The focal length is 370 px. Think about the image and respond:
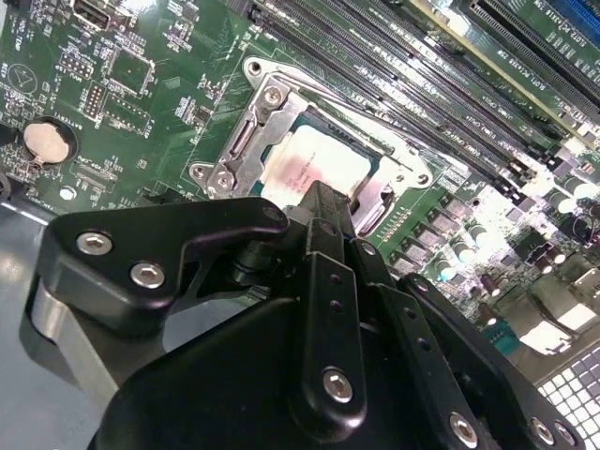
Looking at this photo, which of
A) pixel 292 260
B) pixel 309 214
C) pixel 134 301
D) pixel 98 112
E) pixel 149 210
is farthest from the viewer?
pixel 98 112

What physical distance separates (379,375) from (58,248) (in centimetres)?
7.0

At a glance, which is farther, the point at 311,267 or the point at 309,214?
the point at 309,214

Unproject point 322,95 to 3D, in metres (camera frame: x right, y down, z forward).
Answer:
(0.010, -0.056, 0.164)

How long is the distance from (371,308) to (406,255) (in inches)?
4.05

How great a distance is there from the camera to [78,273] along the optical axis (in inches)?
2.60

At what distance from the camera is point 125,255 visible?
73 millimetres

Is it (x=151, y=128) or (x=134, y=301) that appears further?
(x=151, y=128)

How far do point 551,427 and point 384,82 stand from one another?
133 millimetres

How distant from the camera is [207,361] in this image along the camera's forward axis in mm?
66

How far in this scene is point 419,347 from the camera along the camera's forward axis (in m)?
0.085

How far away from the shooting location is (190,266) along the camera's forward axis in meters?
0.099

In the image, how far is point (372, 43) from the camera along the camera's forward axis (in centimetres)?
15.2

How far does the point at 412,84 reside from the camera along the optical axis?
0.160 m

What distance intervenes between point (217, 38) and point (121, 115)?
57 millimetres

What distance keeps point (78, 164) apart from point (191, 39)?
0.085 meters

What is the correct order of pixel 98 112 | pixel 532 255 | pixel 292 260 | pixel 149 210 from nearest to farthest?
1. pixel 149 210
2. pixel 292 260
3. pixel 98 112
4. pixel 532 255

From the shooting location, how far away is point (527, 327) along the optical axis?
0.196 m

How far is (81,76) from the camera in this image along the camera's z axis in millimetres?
162

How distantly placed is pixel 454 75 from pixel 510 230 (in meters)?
0.091

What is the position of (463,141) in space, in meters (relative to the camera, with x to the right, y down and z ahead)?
(0.078, -0.038, 0.175)

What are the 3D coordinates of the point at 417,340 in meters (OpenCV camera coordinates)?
(0.028, 0.028, 0.087)

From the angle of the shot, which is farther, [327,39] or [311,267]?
[327,39]
